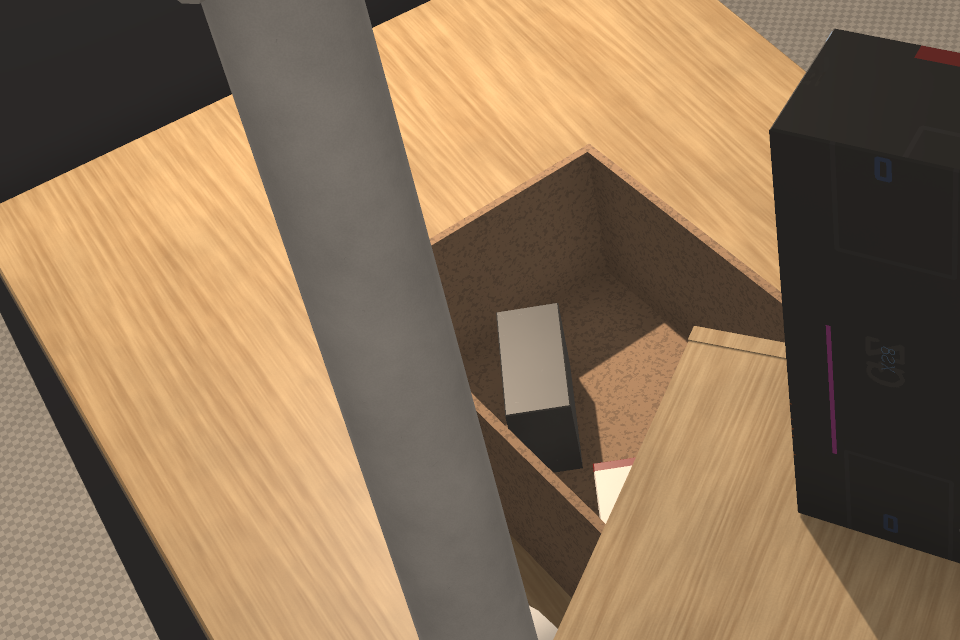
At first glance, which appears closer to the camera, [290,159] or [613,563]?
[290,159]

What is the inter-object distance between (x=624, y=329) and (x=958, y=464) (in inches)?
25.78

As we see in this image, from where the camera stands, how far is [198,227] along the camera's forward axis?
1.539 metres

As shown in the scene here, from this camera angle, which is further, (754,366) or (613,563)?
(754,366)

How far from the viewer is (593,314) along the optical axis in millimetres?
1397

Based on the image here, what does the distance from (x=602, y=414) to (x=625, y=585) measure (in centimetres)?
53.6

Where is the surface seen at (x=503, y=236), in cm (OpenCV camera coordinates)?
(1.6, -5.8, 133.9)

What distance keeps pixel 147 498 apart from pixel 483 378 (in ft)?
0.815

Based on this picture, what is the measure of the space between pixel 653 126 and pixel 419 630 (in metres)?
0.653

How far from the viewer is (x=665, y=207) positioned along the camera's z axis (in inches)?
50.81

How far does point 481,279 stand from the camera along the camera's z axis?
1350mm

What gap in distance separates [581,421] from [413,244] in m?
0.542

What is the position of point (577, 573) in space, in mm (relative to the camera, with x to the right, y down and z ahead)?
(60, 156, 1192)

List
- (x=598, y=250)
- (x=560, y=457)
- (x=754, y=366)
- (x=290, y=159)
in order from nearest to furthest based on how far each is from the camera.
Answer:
1. (x=290, y=159)
2. (x=754, y=366)
3. (x=560, y=457)
4. (x=598, y=250)

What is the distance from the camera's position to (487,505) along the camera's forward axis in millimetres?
922

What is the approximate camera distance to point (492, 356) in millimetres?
1384

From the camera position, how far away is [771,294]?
1.220 meters

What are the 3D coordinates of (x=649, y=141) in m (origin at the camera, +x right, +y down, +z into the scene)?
(0.133, -0.140, 1.522)

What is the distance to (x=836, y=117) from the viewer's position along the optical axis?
65.6cm

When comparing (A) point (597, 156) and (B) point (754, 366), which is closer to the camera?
(B) point (754, 366)

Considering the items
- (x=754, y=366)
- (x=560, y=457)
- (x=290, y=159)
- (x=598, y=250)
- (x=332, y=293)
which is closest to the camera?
(x=290, y=159)

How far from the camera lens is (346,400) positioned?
860 millimetres

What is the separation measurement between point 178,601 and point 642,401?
2.679 ft
